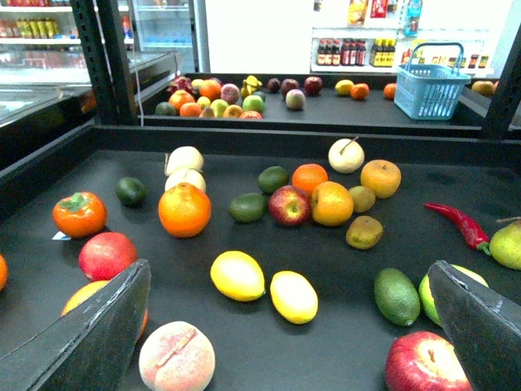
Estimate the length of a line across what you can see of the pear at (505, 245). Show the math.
Physical size ≈ 6.9 cm
Edges: (505, 226), (505, 265)
Size in pixels = 265 − 226 = 39 px
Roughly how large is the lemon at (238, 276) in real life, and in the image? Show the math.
Physical size ≈ 8.1 cm
Edges: (211, 276), (263, 276)
Size in pixels = 263 − 211 = 52 px
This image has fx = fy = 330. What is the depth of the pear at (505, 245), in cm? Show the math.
Depth = focal length × physical size ÷ size in pixels = 330 × 6.9 ÷ 39 = 58.4 cm
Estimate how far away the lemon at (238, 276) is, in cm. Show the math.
Depth = focal length × physical size ÷ size in pixels = 330 × 8.1 ÷ 52 = 51.4 cm
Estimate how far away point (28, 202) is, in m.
0.736
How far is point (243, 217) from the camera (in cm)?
65.4
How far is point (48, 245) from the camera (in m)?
0.611
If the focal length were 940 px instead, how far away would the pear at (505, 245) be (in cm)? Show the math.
Depth = focal length × physical size ÷ size in pixels = 940 × 6.9 ÷ 39 = 166.3 cm
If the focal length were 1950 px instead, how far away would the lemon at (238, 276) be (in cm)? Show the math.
Depth = focal length × physical size ÷ size in pixels = 1950 × 8.1 ÷ 52 = 303.8 cm
